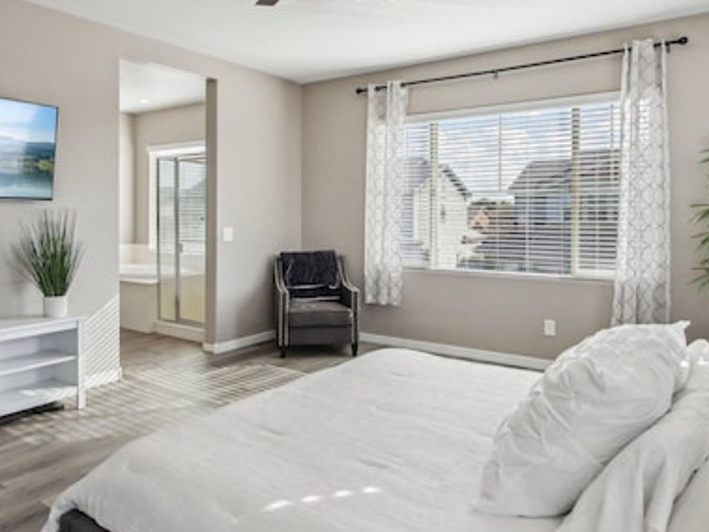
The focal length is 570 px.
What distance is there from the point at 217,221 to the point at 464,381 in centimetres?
325

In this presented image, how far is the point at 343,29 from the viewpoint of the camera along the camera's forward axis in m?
4.19

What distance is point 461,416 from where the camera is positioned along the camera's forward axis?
2.12 metres

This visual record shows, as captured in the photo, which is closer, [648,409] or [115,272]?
[648,409]

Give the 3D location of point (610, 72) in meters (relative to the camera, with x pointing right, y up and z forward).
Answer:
(1.95, 1.50, 4.50)

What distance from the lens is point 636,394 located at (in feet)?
4.88

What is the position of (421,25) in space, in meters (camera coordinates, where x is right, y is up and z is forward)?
(0.49, 1.78, 4.17)

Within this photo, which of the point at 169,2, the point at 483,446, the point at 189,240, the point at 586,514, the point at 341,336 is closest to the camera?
the point at 586,514

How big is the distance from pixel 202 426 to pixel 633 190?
145 inches

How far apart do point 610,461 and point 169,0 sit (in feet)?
11.6

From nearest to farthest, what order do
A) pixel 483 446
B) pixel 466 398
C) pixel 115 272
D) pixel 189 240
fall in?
pixel 483 446 < pixel 466 398 < pixel 115 272 < pixel 189 240

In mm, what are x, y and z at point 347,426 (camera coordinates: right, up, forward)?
(-34, -539, 2002)

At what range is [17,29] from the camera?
136 inches

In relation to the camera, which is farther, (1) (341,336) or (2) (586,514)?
(1) (341,336)

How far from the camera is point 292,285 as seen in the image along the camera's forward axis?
559 cm

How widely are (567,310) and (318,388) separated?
3.01 m

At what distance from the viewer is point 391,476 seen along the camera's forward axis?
1651 mm

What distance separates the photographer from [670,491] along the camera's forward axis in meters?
1.28

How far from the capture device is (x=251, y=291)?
18.4 ft

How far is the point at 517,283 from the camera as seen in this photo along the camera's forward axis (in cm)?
499

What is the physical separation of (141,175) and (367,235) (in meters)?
3.37

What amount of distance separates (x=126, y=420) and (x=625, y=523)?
118 inches

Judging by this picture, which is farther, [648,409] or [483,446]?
[483,446]
